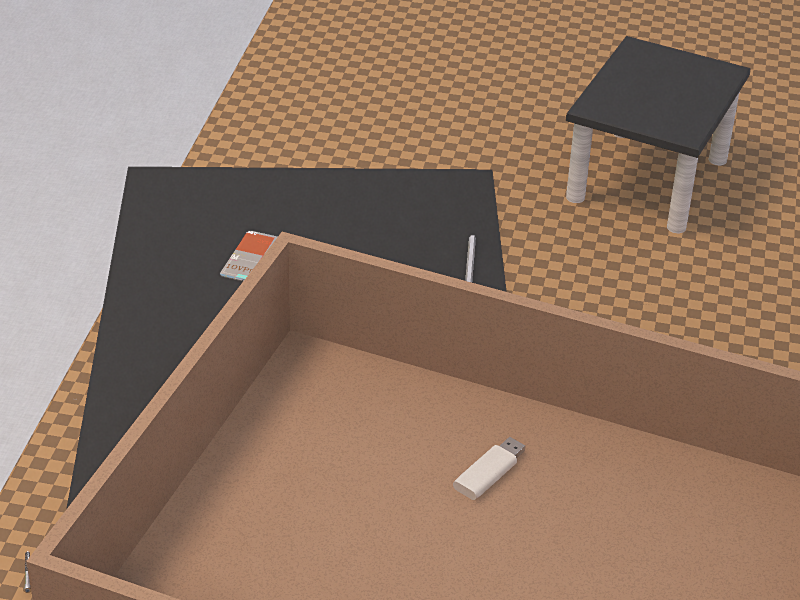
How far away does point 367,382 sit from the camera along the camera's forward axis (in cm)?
105.0

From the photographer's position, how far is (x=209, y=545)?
0.941 meters

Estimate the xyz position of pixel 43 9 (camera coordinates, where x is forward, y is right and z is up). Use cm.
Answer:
(261.5, -55.9, 45.5)

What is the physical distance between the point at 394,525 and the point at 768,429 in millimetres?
228

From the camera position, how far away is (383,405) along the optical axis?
103.4 cm

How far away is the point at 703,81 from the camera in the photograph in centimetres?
120.3

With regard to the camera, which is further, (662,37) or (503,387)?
(662,37)

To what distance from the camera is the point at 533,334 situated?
1010 millimetres

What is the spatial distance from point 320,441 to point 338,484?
0.038 metres

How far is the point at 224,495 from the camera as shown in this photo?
38.24 inches

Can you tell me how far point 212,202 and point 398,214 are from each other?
0.134 metres

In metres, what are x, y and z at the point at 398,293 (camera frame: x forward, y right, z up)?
(1.033, -0.001, 0.004)

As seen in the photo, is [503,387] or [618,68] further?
[618,68]

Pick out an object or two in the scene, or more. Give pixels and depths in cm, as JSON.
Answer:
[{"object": "plug", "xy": [489, 468], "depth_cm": 98.4}]

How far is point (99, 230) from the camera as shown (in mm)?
2176

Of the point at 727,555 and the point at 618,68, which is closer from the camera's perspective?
the point at 727,555

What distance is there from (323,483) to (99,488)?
0.511ft

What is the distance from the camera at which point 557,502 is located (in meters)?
0.974
